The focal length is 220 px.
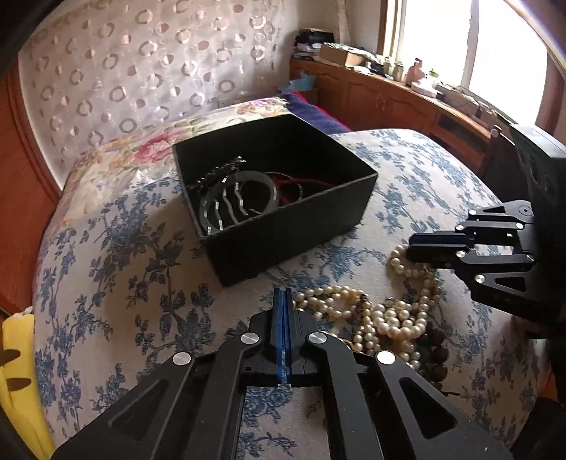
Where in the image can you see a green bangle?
(244, 177)

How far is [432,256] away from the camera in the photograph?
0.469 feet

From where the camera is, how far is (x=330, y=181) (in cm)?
19.1

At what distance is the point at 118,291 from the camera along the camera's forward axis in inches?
5.57

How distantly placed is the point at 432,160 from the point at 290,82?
161.0 cm

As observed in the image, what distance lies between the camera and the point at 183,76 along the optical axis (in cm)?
130.1

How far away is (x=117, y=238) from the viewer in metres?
0.174

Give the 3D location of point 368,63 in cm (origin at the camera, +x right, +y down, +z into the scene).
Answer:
(67.7, -139.0, 118.4)

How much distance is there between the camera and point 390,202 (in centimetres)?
20.8

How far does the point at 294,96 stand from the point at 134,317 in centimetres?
146.2

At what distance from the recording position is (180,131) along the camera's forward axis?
937 mm

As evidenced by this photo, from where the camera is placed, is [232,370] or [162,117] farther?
[162,117]

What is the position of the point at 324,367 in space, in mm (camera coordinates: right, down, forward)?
(14, 43, 64)

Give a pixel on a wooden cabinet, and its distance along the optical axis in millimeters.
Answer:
[389,96], 1047 millimeters

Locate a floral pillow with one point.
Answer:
(142, 149)

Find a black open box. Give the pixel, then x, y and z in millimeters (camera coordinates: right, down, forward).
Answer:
(283, 219), at (1, -12, 124)

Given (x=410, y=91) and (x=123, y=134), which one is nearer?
(x=410, y=91)

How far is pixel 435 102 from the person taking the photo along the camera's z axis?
0.840 m

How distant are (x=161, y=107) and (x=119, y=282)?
1945mm

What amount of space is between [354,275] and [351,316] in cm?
3.3

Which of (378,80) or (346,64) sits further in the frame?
(346,64)
